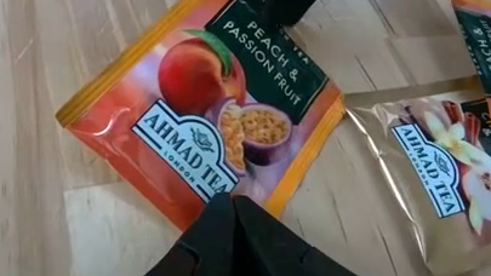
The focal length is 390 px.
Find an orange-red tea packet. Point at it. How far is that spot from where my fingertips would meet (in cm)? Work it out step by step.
Where the fingertips would meet: pixel (238, 217), depth ~ 11.0 cm
Orange-red tea packet: pixel (200, 73), depth ~ 11.7 cm
Forward = object depth - fingertip depth = 11.7 - 11.0 = 0.7 cm
Right of the fingertips ~ -1.0 cm
Down from the fingertips ~ -4.1 cm
Straight-line distance = sqrt(forward**2 + right**2 + down**2) = sqrt(0.7**2 + (-1.0)**2 + (-4.1)**2) = 4.3 cm
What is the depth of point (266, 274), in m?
0.071
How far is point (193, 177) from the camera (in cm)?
11.0
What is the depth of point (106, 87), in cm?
11.1
